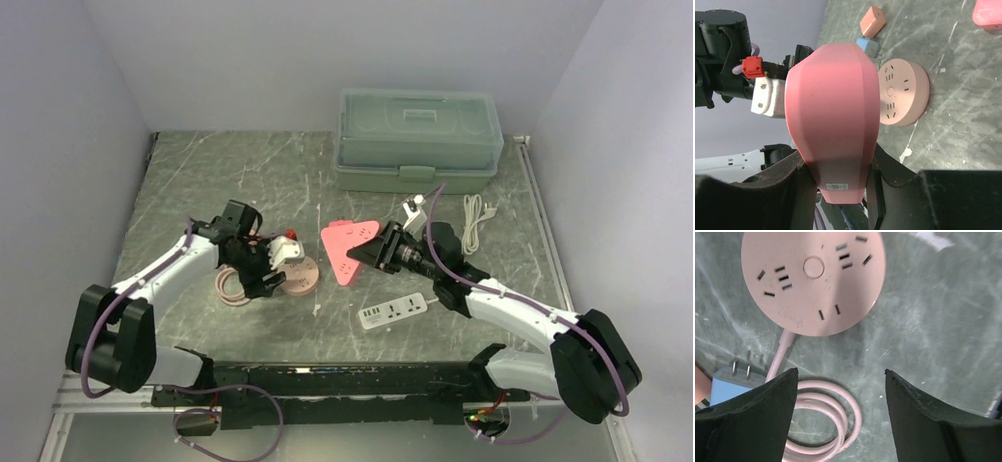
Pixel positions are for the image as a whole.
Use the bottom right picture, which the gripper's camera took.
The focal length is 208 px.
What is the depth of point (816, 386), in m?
0.201
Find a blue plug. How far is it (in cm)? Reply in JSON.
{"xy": [733, 379], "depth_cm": 18.2}
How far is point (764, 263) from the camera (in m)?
0.143
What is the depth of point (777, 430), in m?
0.105
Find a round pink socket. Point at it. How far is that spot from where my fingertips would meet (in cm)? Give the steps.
Where the fingertips would meet: at (841, 372), depth ≈ 14.9 cm
Round pink socket: at (812, 277), depth ≈ 14.7 cm
Ahead = object depth - fingertip depth = 14.7 - 14.9 = -0.2 cm
Right of the fingertips ≈ -2.0 cm
Down from the fingertips ≈ -6.8 cm
Distance = √(ahead² + right² + down²) = √((-0.2)² + (-2.0)² + (-6.8)²) = 7.1 cm
